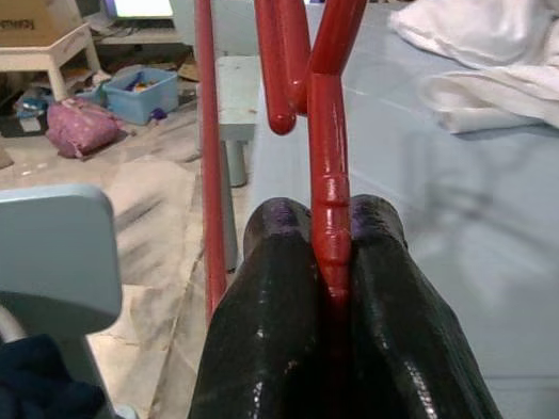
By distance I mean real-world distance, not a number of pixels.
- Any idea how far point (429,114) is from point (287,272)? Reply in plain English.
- Taking depth into account, point (429,114) and point (287,272) are 26.4 cm apart.
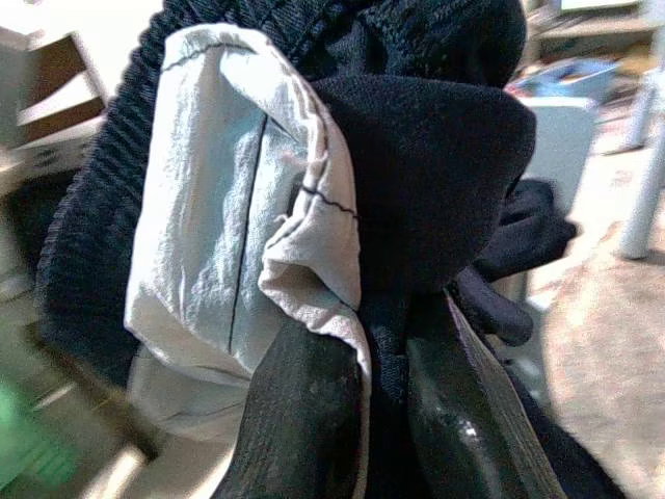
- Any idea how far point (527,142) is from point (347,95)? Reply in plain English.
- Taking depth into account, point (527,142) and point (347,95) are 3.3 cm apart.
